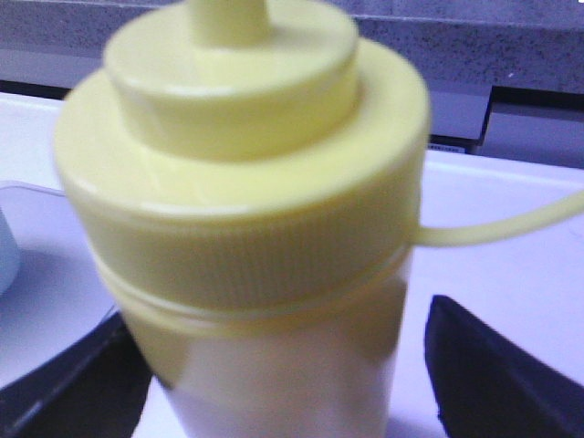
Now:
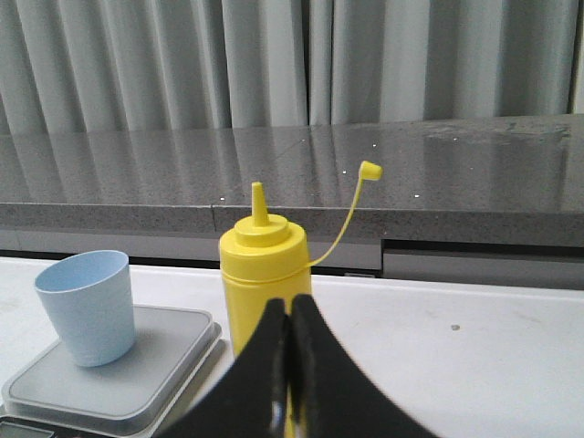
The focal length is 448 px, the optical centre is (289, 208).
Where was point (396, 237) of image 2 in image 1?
[529, 85]
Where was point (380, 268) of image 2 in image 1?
[479, 137]
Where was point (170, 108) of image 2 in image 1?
out of view
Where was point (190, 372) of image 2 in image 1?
hidden
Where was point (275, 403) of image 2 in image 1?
on the gripper
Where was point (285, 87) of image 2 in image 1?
out of view
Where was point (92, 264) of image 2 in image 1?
out of view
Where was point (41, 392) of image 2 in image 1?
out of view
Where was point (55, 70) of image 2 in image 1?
out of view
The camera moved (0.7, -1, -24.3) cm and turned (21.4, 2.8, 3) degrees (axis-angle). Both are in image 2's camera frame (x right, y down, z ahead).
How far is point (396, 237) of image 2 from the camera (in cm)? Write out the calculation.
In image 1: (529, 85)
Lens distortion: small
Without the rotation = (529, 85) rotated by (-21.4, -2.8, -3) degrees = (492, 245)
Disparity in x = 492 - 396 = 96 px
Pixels from centre = 492 - 289 = 203 px
Depth = (focal length · move right - pixels from centre · move ahead) / disparity = (448 · 0.7 - 203 · (-24.3)) / 96 = (313.6 - (-4932.9)) / 96 = 5246.5 / 96 = 54.7 cm
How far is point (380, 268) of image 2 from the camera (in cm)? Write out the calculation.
In image 1: (479, 137)
Lens distortion: small
Without the rotation = (479, 137) rotated by (-21.4, -2.8, -3) degrees = (455, 297)
Disparity in x = 455 - 380 = 75 px
Pixels from centre = 455 - 289 = 166 px
Depth = (focal length · move right - pixels from centre · move ahead) / disparity = (448 · 0.7 - 166 · (-24.3)) / 75 = (313.6 - (-4033.8)) / 75 = 4347.4 / 75 = 58.0 cm
